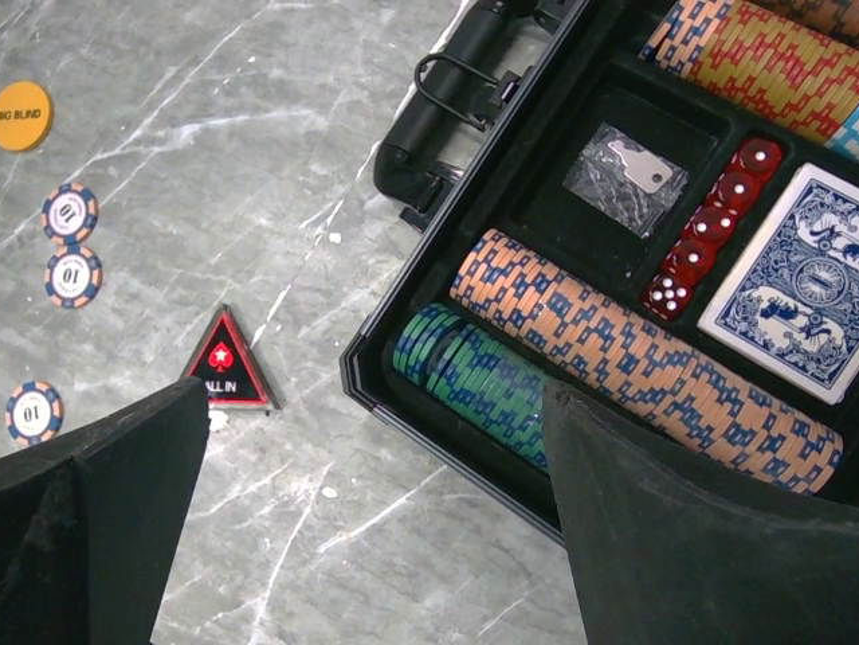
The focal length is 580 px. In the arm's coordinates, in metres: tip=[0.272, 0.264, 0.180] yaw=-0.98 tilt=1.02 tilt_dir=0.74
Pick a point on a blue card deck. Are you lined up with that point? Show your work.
Blue card deck: at (840, 254)
Spot straight below the gripper: (444, 396)
Error right in the image ≈ 0.176 m
Error up in the image ≈ 0.064 m
Image right, in the arm's axes = (cos(yaw), sin(yaw)) = (cos(-0.98), sin(-0.98)) = (0.557, -0.830)
Image up, in the arm's axes = (-sin(yaw), cos(yaw)) = (0.830, 0.557)
Move = error right × image right + error up × image up = 0.176 × (0.557, -0.830) + 0.064 × (0.830, 0.557) = (0.151, -0.110) m
New position = tip + move = (0.272, 0.264) + (0.151, -0.110) = (0.423, 0.154) m
Distance to move = √(0.151² + (-0.110)²) = 0.187 m
Lined up (within 0.02 m)? 0.187 ≥ 0.02, so no
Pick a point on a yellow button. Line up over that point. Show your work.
Yellow button: at (22, 106)
Spot straight below the gripper: (444, 396)
Error right in the image ≈ -0.287 m
Error up in the image ≈ 0.191 m
Image right, in the arm's axes = (cos(yaw), sin(yaw)) = (cos(-0.98), sin(-0.98)) = (0.557, -0.830)
Image up, in the arm's axes = (-sin(yaw), cos(yaw)) = (0.830, 0.557)
Move = error right × image right + error up × image up = -0.287 × (0.557, -0.830) + 0.191 × (0.830, 0.557) = (-0.001, 0.345) m
New position = tip + move = (0.272, 0.264) + (-0.001, 0.345) = (0.271, 0.609) m
Distance to move = √((-0.001)² + 0.345²) = 0.345 m
Lined up already (within 0.02 m)? 0.345 ≥ 0.02, so no
